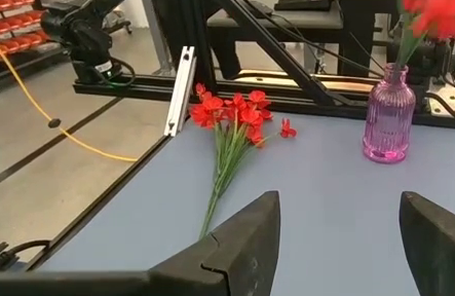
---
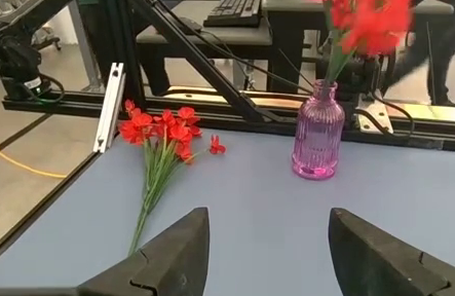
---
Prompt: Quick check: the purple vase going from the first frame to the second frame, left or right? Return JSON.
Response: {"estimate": "left"}

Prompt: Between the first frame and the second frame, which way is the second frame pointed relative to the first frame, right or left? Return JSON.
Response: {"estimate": "right"}

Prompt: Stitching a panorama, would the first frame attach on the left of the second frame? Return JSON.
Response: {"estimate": "yes"}

